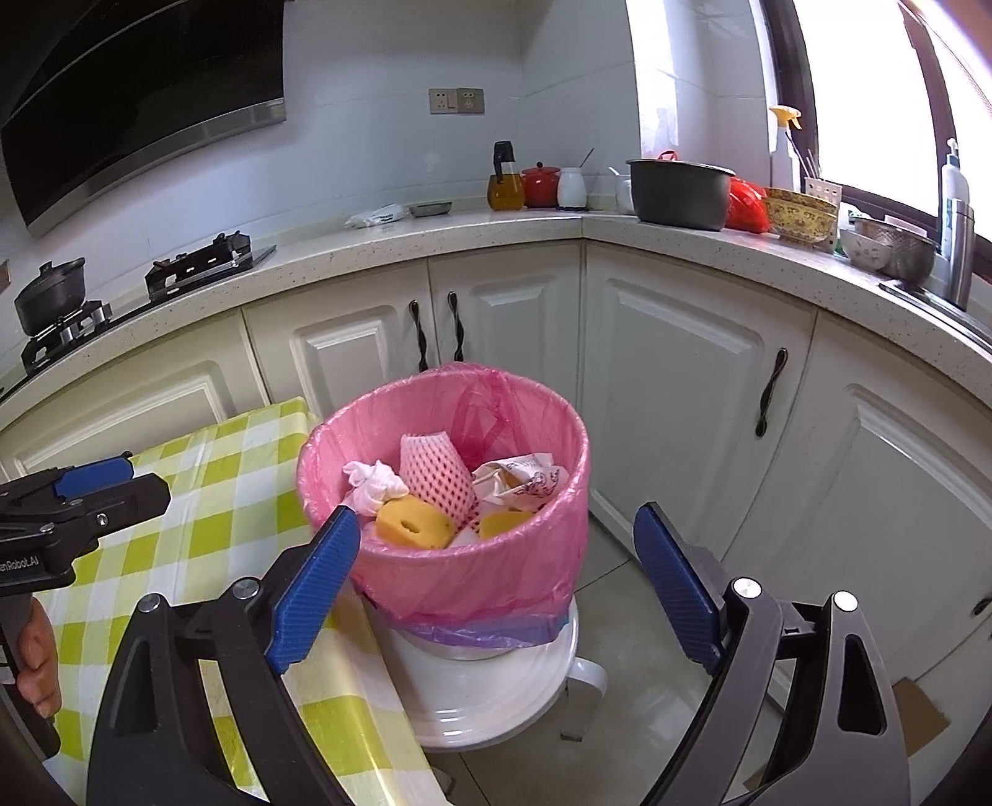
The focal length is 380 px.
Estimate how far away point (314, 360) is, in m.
0.55
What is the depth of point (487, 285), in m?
0.62
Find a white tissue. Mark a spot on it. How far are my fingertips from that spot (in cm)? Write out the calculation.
Where the fingertips would meet: pixel (501, 515), depth ≈ 12.9 cm
White tissue: pixel (377, 485), depth ≈ 33.5 cm
Forward = object depth - fingertip depth = 33.5 - 12.9 = 20.6 cm
Right of the fingertips ≈ -11.2 cm
Down from the fingertips ≈ 3.3 cm
Straight-line distance = sqrt(forward^2 + right^2 + down^2) = sqrt(20.6^2 + (-11.2)^2 + 3.3^2) = 23.7 cm
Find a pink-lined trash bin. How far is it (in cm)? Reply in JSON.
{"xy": [501, 591], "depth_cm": 23.7}
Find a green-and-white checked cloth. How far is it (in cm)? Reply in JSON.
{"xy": [235, 513], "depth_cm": 32.4}
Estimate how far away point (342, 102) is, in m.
0.74
